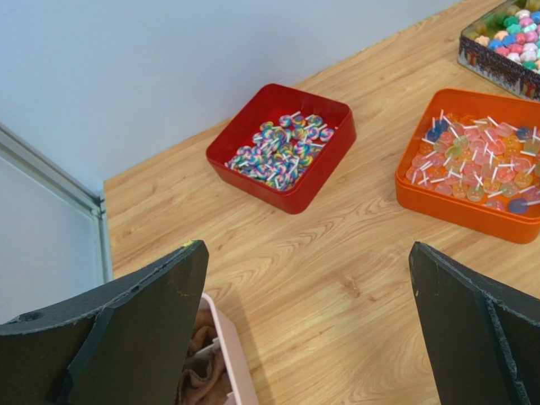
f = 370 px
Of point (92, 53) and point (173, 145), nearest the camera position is point (92, 53).
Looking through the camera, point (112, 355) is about 83 millimeters away.
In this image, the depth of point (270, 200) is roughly 560 millimeters.
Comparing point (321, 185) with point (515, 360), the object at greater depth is point (321, 185).
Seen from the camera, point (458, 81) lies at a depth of 589 millimeters.
